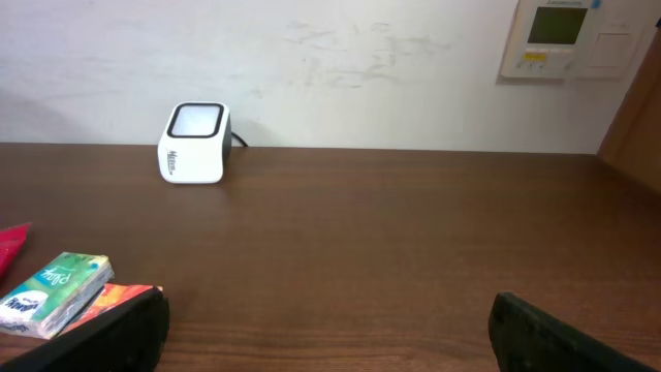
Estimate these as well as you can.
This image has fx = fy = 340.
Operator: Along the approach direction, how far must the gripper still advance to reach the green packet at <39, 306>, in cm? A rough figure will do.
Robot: 12 cm
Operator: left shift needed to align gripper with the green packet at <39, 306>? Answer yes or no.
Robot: Yes
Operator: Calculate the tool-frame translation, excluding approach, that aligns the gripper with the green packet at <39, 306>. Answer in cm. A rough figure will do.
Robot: Left: 23 cm, then down: 12 cm
